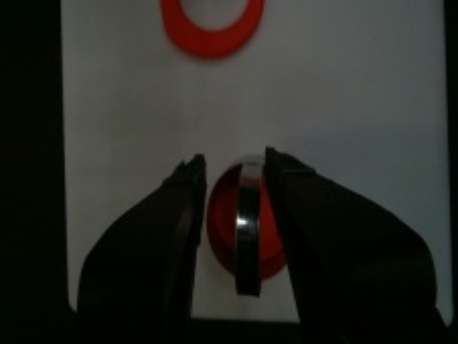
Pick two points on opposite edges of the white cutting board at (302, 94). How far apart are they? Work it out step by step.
True span ≈ 27.1 cm
Edges: (66, 100), (445, 91)
Span in pixels = sqrt((445 - 66)^2 + (100 - 91)^2) = 379 px
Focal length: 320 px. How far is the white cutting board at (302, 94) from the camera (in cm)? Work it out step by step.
Distance from the camera = focal length * true span / span in pixels = 320 * 27.1 / 379 = 22.9 cm
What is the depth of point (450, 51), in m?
0.208
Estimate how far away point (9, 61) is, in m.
0.253
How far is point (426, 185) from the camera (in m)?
0.210
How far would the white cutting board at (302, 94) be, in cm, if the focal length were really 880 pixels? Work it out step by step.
Distance from the camera = focal length * true span / span in pixels = 880 * 27.1 / 379 = 62.9 cm
